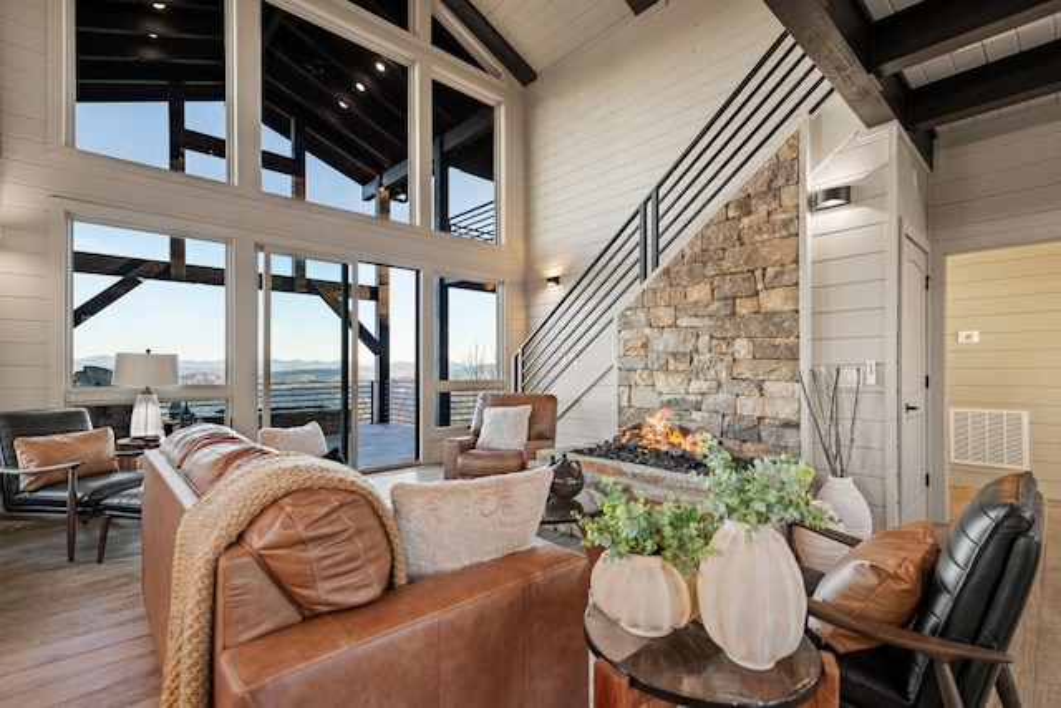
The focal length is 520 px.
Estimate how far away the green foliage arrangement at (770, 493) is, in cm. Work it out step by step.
Edges: (710, 498), (829, 511)
Real size: about 26.7 cm
Size in pixels = sqrt((829 - 710)^2 + (511 - 498)^2) = 120 px
Depth = focal length * real size / size in pixels = 520 * 26.7 / 120 = 115.7 cm
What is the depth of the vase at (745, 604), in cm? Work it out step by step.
Edges: (748, 525), (748, 669)
Real size: about 31.0 cm
Size in pixels = 669 - 525 = 144 px
Depth = focal length * real size / size in pixels = 520 * 31.0 / 144 = 111.9 cm
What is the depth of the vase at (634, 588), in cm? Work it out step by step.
Edges: (590, 594), (690, 594)
Real size: about 23.7 cm
Size in pixels = 690 - 590 = 100 px
Depth = focal length * real size / size in pixels = 520 * 23.7 / 100 = 123.2 cm
